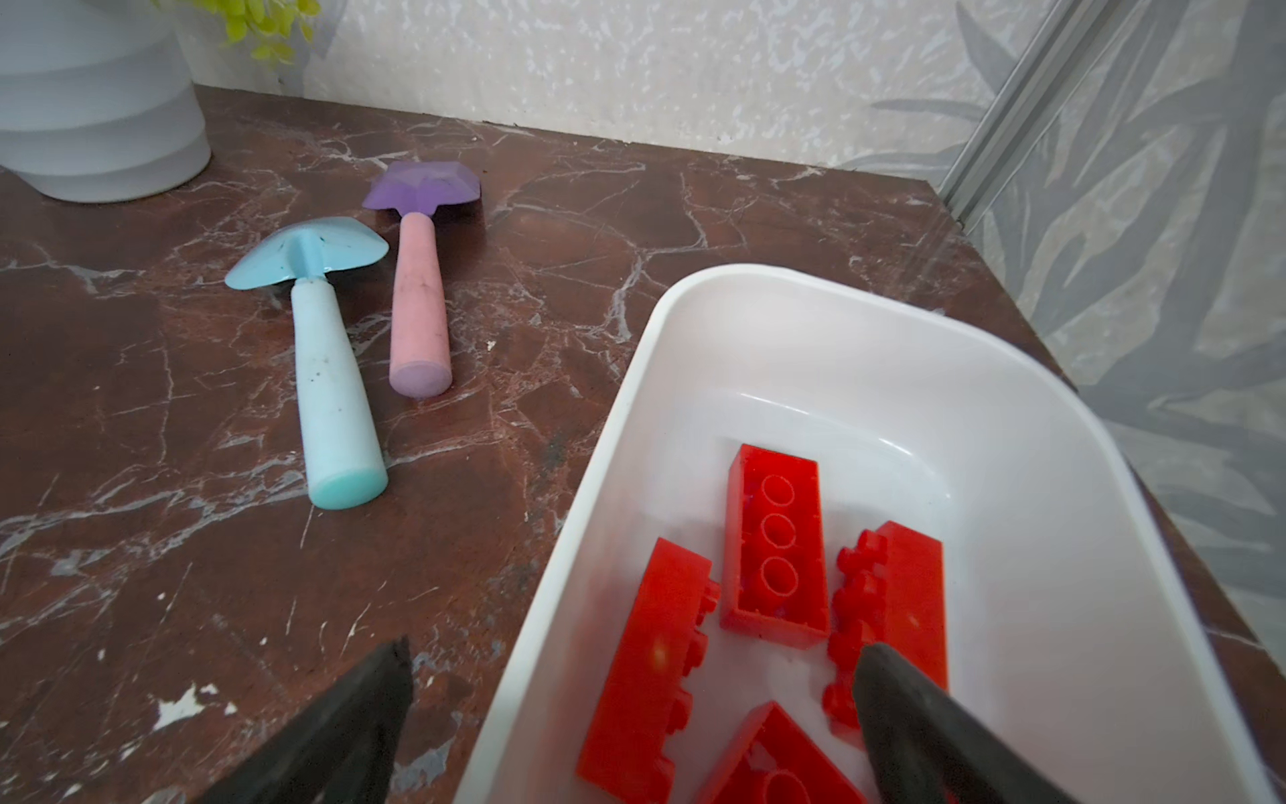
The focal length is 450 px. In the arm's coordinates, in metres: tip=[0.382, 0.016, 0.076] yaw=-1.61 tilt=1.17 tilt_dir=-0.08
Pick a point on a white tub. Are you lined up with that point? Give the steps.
White tub: at (904, 349)
Where the gripper would land if lowered vertically: (607, 697)
Offset right in the picture ~ 0.121 m
Offset up in the picture ~ 0.118 m
Picture right, in the arm's axes = (cos(yaw), sin(yaw)) = (cos(-1.61), sin(-1.61)) = (-0.039, -0.999)
Picture up, in the arm's axes = (-sin(yaw), cos(yaw)) = (0.999, -0.039)
Move = offset right * picture right + offset up * picture up = 0.121 * (-0.039, -0.999) + 0.118 * (0.999, -0.039) = (0.113, -0.125) m
Target = tip + move = (0.382, 0.016) + (0.113, -0.125) = (0.495, -0.109) m
Distance to move = sqrt(0.113**2 + (-0.125)**2) = 0.169 m
Lined up (within 0.02 m)? 0.169 >= 0.02, so no
